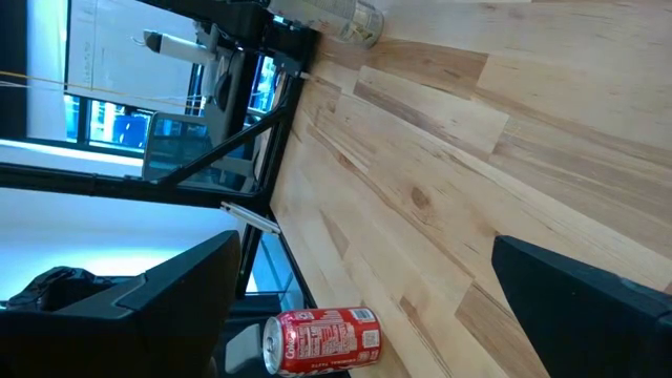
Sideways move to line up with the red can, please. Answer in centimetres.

left by 3.2

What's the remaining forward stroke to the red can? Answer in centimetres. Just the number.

17.4

